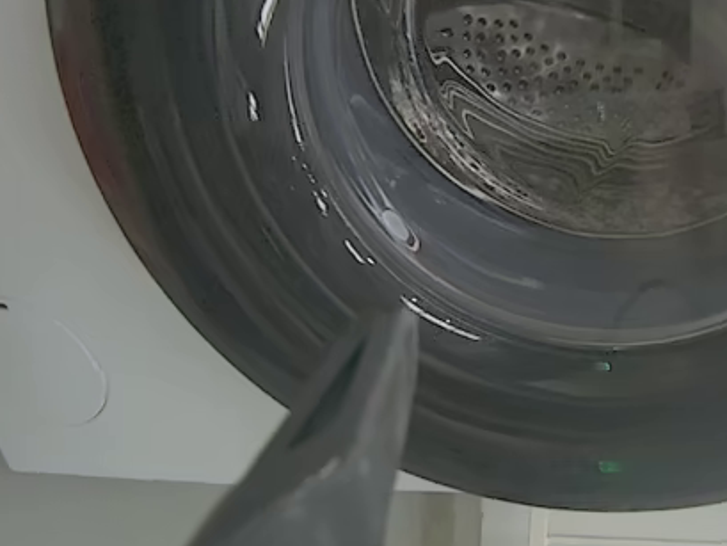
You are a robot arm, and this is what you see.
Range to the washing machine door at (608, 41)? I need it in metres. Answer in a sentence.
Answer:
Looking through the camera, the washing machine door at (608, 41) is about 0.46m away.
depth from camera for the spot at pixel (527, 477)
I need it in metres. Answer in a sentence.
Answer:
From where the picture was taken, the spot at pixel (527, 477) is about 0.51m away.
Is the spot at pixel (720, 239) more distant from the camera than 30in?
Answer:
No.
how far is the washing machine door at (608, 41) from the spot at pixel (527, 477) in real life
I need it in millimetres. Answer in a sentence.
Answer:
The estimated distance from the washing machine door at (608, 41) to the spot at pixel (527, 477) is 254mm.
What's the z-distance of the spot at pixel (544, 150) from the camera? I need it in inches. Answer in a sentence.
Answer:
The depth of the spot at pixel (544, 150) is 20in.
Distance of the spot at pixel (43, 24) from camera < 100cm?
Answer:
Yes.
